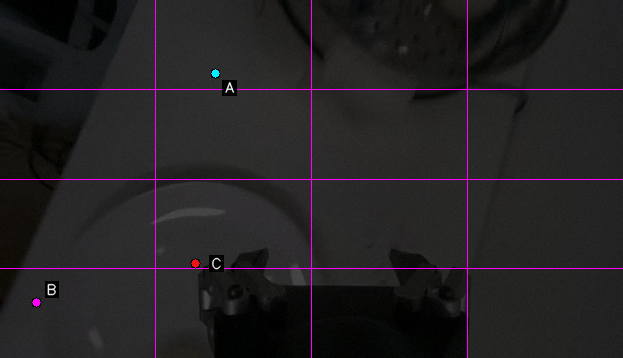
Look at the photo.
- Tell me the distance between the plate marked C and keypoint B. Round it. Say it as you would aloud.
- Eighteen centimetres.
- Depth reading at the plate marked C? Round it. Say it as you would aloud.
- Forty-one centimetres.
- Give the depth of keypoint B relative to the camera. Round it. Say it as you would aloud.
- Thirty-seven centimetres.
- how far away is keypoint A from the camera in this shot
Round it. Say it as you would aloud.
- Forty-two centimetres.
